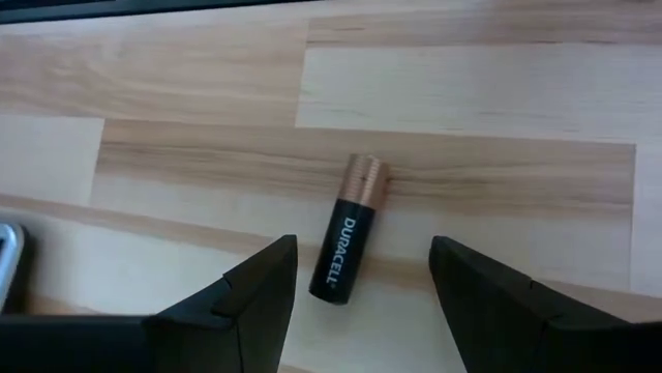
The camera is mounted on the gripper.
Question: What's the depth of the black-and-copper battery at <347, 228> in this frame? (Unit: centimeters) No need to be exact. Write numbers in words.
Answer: eleven centimetres

